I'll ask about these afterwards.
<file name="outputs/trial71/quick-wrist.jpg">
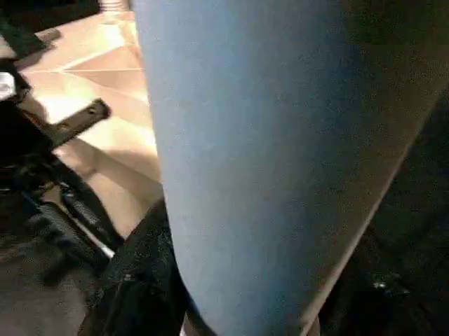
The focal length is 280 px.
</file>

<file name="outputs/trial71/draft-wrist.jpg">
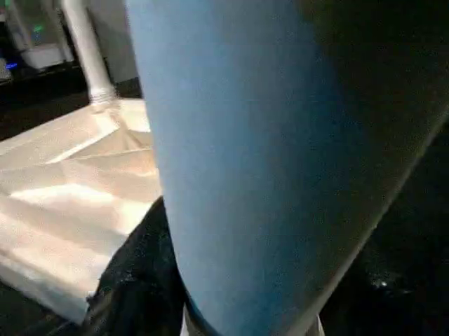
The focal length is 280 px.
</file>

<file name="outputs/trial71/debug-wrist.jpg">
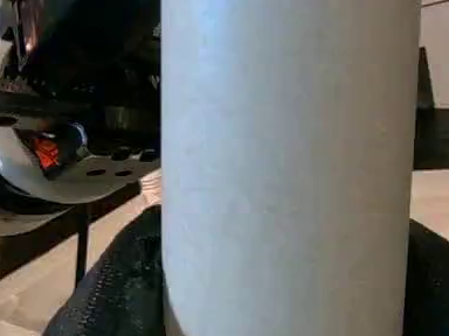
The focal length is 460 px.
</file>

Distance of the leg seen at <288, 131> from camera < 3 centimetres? no
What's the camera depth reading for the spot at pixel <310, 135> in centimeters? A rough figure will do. 6 centimetres
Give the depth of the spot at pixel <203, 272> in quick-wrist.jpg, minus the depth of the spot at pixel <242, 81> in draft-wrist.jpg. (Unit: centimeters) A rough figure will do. 3 centimetres
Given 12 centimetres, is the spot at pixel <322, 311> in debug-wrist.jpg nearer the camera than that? yes
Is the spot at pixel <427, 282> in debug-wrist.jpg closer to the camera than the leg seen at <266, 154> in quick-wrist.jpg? no
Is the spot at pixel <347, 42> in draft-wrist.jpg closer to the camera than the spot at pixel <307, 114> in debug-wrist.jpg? yes
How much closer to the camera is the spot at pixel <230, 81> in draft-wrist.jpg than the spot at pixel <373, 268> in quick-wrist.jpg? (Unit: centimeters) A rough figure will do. 3 centimetres
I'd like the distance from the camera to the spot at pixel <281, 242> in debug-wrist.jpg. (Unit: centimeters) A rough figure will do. 6 centimetres
